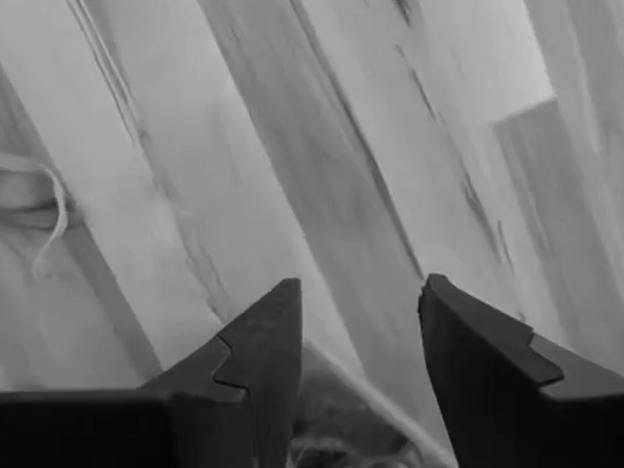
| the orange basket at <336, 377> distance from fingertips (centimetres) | 12 |
